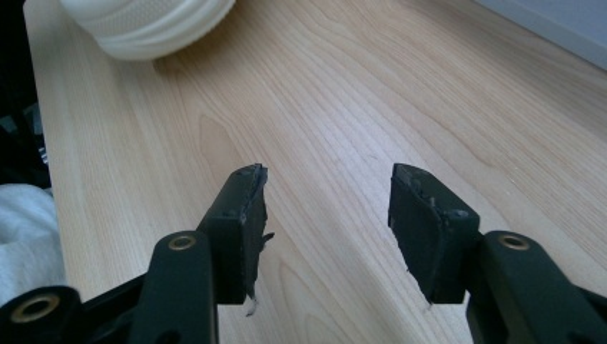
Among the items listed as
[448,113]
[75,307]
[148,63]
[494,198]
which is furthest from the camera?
[148,63]

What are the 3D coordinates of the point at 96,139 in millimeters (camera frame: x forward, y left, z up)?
(247, 165, 25)

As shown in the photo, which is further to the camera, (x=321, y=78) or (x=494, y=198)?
(x=321, y=78)

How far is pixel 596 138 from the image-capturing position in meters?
0.17

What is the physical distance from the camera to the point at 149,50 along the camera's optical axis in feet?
0.78

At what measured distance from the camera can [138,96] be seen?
0.846 ft

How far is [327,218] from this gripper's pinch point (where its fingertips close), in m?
0.07

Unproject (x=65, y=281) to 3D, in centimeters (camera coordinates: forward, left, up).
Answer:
(20.8, 16.0, -7.4)

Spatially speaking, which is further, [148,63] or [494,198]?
[148,63]

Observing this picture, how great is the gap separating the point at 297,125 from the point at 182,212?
0.10 meters

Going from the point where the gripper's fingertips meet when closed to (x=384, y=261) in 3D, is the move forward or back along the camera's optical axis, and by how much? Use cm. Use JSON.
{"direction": "forward", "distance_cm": 5.2}

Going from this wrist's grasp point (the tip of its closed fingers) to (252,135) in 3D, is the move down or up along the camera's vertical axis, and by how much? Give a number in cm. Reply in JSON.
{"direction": "up", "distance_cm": 3.2}

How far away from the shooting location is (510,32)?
209 millimetres

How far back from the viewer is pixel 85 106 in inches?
10.50

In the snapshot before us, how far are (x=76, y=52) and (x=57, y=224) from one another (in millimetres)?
183

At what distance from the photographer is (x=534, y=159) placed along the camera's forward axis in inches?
6.69

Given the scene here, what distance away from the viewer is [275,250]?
179 mm

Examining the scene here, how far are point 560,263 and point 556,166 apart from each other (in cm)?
5.2

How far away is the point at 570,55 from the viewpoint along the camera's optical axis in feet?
0.63

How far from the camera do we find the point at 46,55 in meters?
0.31

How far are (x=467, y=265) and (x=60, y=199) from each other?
26.8cm

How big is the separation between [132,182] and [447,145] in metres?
0.21

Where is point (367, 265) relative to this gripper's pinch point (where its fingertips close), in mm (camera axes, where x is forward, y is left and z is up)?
(52, -25, -43)

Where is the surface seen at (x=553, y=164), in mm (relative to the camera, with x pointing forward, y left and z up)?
(167, -136, 4)

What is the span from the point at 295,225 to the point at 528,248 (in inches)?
5.07

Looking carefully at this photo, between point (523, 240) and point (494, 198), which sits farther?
point (494, 198)

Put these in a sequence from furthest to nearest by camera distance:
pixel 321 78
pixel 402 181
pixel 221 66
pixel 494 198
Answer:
pixel 221 66 > pixel 321 78 > pixel 494 198 > pixel 402 181
